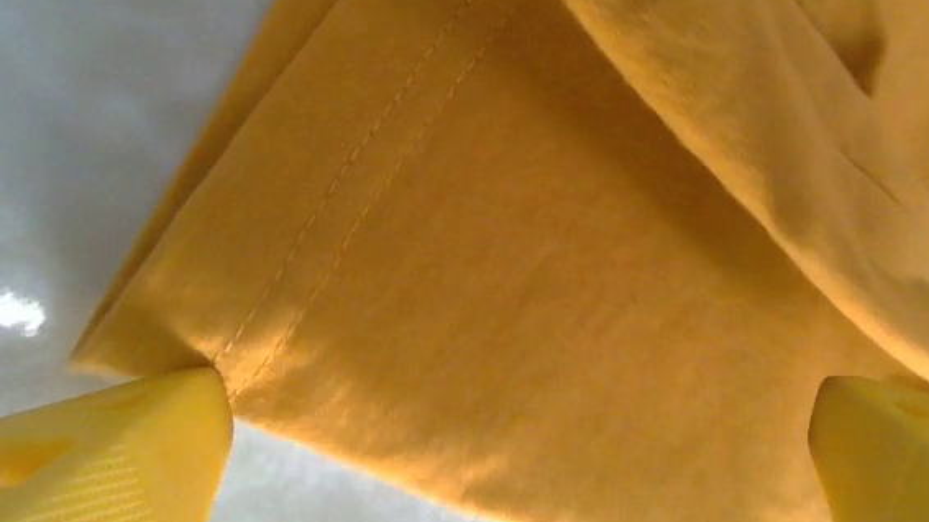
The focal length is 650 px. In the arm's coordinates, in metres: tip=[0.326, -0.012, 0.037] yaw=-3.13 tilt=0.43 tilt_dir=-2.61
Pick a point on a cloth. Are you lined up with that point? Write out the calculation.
Cloth: pixel (593, 153)
Spot straight below the gripper: (473, 338)
Error right in the picture ≈ 0.022 m
Error up in the picture ≈ 0.032 m
Picture right, in the arm's axes = (cos(yaw), sin(yaw)) = (cos(-3.13), sin(-3.13)) = (-1.000, -0.012)
Picture up, in the arm's axes = (-sin(yaw), cos(yaw)) = (0.012, -1.000)
Move = error right × picture right + error up × picture up = 0.022 × (-1.000, -0.012) + 0.032 × (0.012, -1.000) = (-0.022, -0.032) m
Goal = tip + move = (0.326, -0.012) + (-0.022, -0.032) = (0.304, -0.044) m
Length of the move = √((-0.022)² + (-0.032)²) = 0.039 m
Lined up (within 0.02 m)? 0.039 ≥ 0.02, so no
